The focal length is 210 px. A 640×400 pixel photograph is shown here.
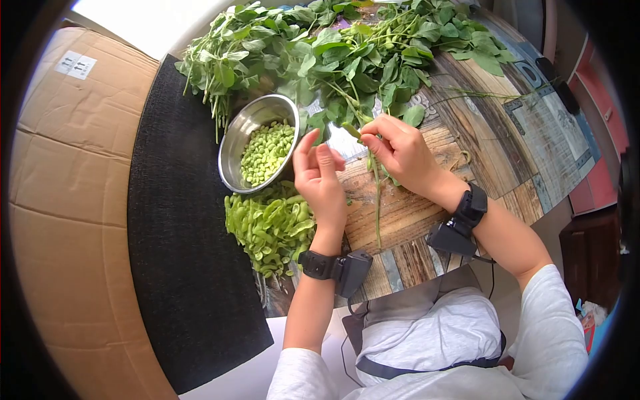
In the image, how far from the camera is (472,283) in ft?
1.130

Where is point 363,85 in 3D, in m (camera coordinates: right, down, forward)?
(0.074, -0.204, 0.327)

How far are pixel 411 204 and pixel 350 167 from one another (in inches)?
4.54

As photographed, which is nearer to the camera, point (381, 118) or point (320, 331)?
point (381, 118)

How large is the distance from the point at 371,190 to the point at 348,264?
12.1 cm

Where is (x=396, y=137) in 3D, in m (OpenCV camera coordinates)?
(0.080, -0.065, 0.204)

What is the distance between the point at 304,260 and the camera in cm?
26.9

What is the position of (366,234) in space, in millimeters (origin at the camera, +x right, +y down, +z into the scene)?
(67, 54, 304)

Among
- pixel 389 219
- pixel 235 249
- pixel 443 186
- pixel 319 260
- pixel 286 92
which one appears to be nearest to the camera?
pixel 443 186

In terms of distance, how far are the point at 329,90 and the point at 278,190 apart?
21.5cm

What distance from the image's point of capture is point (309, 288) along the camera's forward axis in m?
0.268

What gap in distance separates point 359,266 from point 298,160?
6.13 inches

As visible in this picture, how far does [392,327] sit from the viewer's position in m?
0.332

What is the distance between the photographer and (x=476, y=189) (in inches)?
7.50

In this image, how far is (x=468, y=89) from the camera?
10.43 inches

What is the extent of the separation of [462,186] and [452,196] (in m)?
0.020

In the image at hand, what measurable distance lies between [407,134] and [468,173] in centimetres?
14.6

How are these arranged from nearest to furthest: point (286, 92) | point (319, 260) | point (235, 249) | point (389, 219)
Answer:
point (319, 260)
point (389, 219)
point (235, 249)
point (286, 92)

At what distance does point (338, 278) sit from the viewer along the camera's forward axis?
0.271 meters

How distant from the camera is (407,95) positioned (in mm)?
304

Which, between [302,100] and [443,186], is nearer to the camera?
[443,186]

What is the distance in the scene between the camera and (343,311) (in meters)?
0.979

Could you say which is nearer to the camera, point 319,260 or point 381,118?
point 381,118
